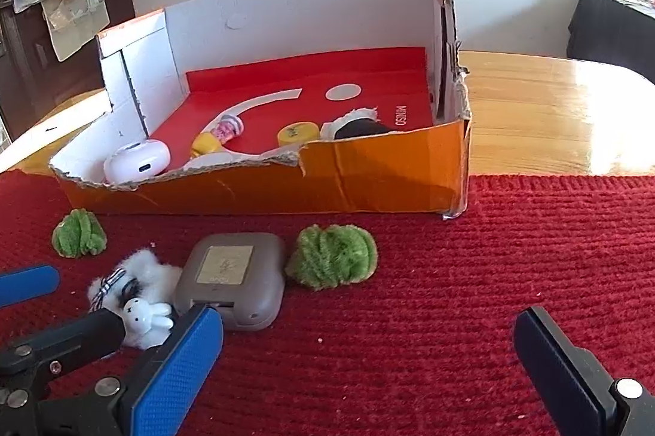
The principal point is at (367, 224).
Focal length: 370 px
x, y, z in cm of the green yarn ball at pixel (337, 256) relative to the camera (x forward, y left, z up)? [14.8, 1.2, -1.7]
